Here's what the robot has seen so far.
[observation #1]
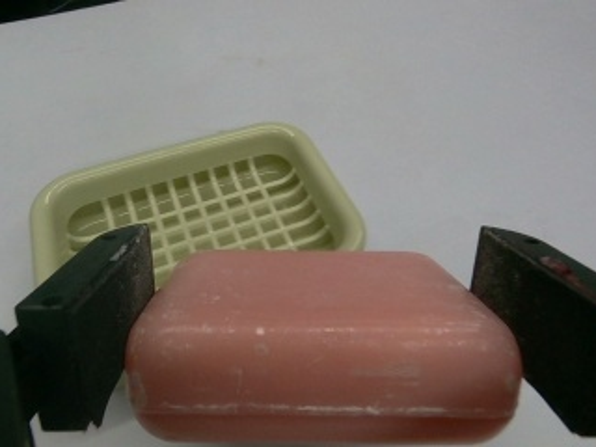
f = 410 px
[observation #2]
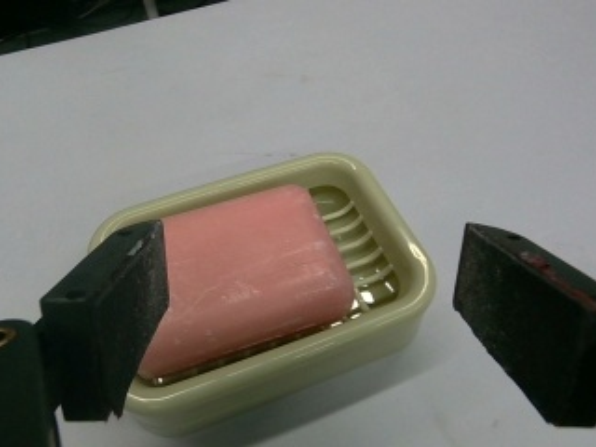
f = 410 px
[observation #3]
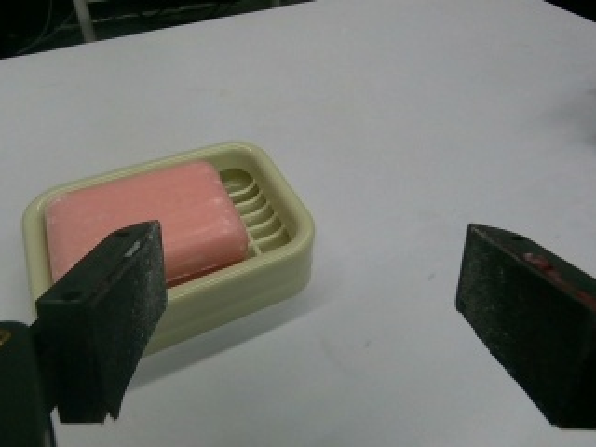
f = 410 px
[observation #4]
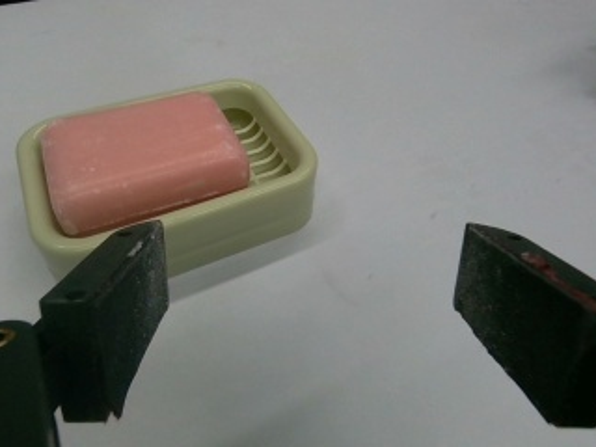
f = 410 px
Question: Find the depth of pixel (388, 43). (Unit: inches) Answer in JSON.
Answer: {"answer_in": 13}

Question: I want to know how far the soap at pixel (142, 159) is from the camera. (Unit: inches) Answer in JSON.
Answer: {"answer_in": 6}

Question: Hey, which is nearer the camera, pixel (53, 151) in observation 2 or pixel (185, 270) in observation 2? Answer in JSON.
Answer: {"answer": "pixel (185, 270) in observation 2"}

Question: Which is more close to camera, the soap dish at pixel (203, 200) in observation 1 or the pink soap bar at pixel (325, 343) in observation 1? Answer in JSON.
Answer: {"answer": "pink soap bar"}

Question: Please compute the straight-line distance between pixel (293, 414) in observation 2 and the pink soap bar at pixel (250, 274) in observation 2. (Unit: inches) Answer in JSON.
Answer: {"answer_in": 2}

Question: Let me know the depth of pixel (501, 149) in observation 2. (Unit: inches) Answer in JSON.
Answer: {"answer_in": 9}

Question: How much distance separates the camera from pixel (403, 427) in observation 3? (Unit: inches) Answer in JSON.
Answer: {"answer_in": 7}

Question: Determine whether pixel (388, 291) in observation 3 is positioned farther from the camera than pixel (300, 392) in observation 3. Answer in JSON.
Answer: {"answer": true}

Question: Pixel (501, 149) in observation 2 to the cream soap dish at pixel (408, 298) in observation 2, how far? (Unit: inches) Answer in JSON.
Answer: {"answer_in": 5}

